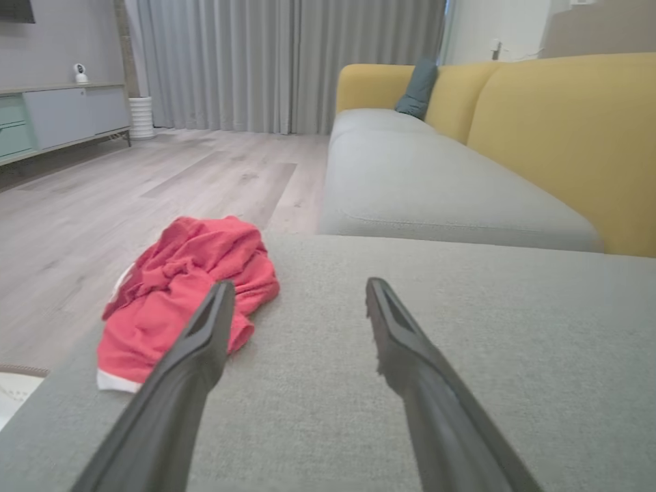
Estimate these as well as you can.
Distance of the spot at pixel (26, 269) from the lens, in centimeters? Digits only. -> 100
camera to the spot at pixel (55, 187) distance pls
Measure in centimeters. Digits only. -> 173
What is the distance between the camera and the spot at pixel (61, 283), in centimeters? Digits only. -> 95
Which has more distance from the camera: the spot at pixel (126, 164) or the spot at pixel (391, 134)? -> spot at pixel (126, 164)
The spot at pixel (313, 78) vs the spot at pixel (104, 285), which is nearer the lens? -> spot at pixel (104, 285)
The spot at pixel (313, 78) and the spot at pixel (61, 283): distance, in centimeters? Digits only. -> 323
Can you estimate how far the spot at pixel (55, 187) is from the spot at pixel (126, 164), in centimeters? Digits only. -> 57
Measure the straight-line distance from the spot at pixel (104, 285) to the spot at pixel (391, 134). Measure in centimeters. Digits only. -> 123
